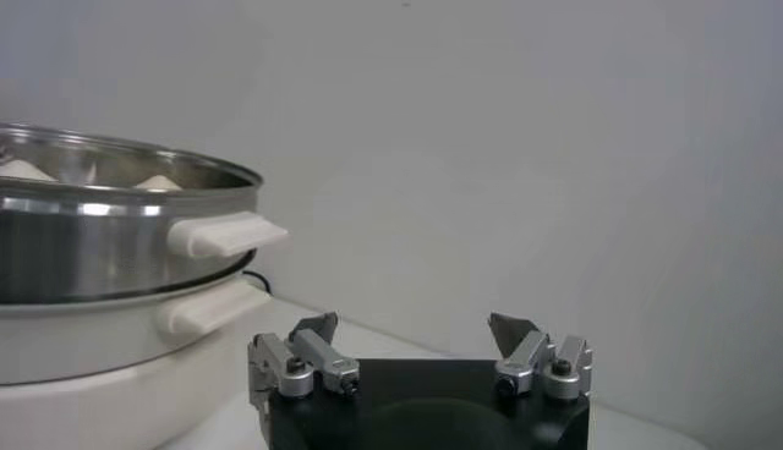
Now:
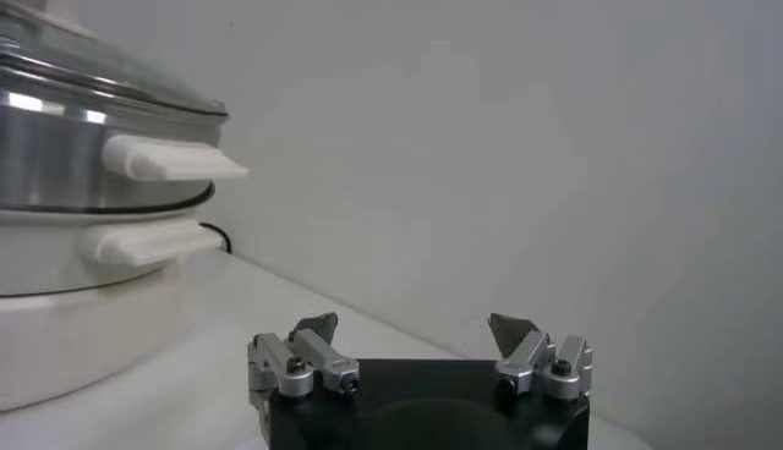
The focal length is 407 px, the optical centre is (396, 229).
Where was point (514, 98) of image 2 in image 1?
[522, 119]
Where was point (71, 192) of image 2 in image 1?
[144, 277]
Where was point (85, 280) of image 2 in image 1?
[161, 349]
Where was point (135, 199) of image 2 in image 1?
[195, 273]
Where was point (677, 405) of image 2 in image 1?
[725, 400]
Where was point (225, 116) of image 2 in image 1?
[260, 183]
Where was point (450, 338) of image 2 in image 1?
[489, 354]
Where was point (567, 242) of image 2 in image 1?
[591, 251]
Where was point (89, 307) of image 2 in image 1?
[165, 372]
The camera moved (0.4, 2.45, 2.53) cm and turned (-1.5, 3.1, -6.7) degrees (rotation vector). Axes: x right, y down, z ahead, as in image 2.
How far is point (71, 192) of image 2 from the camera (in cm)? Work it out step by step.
Match in image 1: (144, 277)
Lens distortion: small
Without the rotation = (144, 277) rotated by (1.5, -3.1, 6.7) degrees = (110, 236)
Disparity in y = 236 − 192 = 44 px
Pixels from centre = 236 − 229 = 7 px
Depth = (focal length × move down − pixels from centre × move ahead) ÷ disparity = (407 × 2.45 − 7 × 2.53) ÷ 44 = (997.15 − 17.71) ÷ 44 = 979.44 ÷ 44 = 22.3 cm
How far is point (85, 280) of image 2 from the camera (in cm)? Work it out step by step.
Match in image 1: (161, 349)
Lens distortion: small
Without the rotation = (161, 349) rotated by (1.5, -3.1, 6.7) degrees = (120, 311)
Disparity in x = 120 − 85 = 35 px
Pixels from centre = 120 − 396 = -276 px
Depth = (focal length × move right − pixels from centre × move ahead) ÷ disparity = (407 × 0.4 − (-276) × 2.53) ÷ 35 = (162.8 − (-698.28)) ÷ 35 = 861.08 ÷ 35 = 24.6 cm
